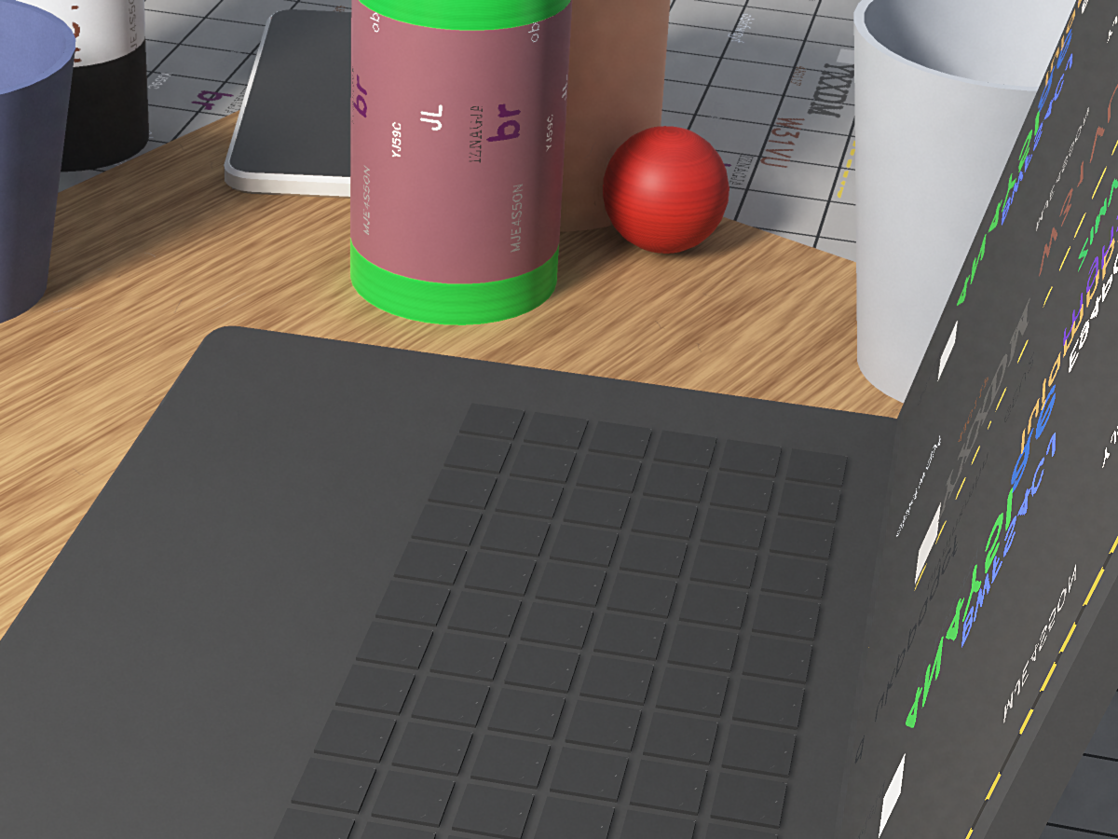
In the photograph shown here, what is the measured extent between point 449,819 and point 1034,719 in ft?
0.67

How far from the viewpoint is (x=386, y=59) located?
756 millimetres

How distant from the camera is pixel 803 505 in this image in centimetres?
68.8

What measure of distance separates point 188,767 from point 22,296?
25.2cm

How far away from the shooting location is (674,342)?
792 millimetres

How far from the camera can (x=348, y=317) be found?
79.6cm

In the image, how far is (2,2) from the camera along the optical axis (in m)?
0.79

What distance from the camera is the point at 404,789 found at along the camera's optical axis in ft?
1.88

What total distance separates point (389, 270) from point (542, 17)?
0.10 m

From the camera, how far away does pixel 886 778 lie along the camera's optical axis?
519 millimetres

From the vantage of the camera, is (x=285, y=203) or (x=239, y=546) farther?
(x=285, y=203)

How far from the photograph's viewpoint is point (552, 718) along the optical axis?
600 millimetres

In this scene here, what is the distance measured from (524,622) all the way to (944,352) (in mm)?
139

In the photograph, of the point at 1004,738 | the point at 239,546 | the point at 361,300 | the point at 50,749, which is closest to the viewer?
the point at 1004,738

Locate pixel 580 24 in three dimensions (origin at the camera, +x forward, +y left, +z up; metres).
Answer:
(0.818, -0.007, 0.131)

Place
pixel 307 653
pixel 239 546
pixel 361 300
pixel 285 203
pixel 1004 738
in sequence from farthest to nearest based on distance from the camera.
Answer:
pixel 285 203 > pixel 361 300 > pixel 239 546 > pixel 307 653 > pixel 1004 738

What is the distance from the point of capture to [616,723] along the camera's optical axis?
599mm

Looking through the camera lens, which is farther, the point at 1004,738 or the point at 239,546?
the point at 239,546

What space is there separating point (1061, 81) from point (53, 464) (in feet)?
0.99

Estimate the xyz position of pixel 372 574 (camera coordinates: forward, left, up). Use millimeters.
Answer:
(650, 49, -41)

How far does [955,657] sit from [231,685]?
0.653ft

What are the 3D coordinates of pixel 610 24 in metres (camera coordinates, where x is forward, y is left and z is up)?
(0.821, -0.017, 0.131)

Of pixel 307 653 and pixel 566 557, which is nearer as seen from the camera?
pixel 307 653
